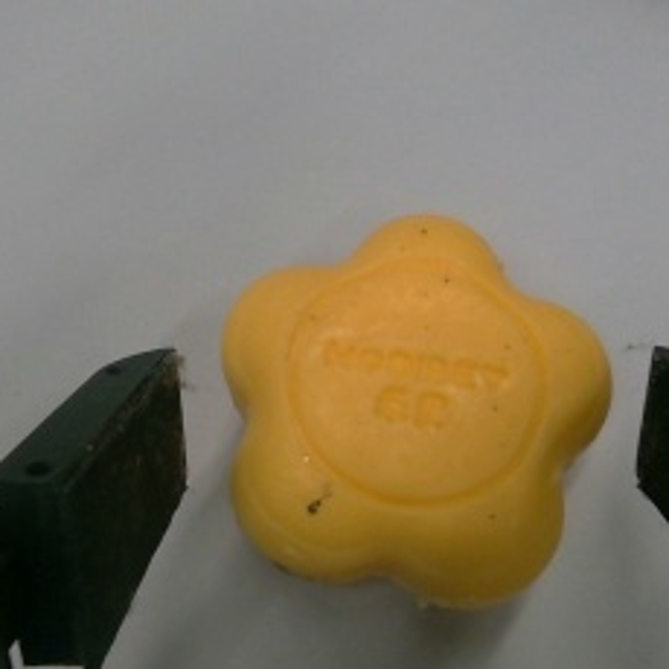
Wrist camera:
Estimate the distance from the camera to the yellow flower-shaped soap. (Unit: inches)
3.7 inches, roughly.
Is the breadth of the yellow flower-shaped soap smaller than 4.9 inches? Yes or no?
Yes
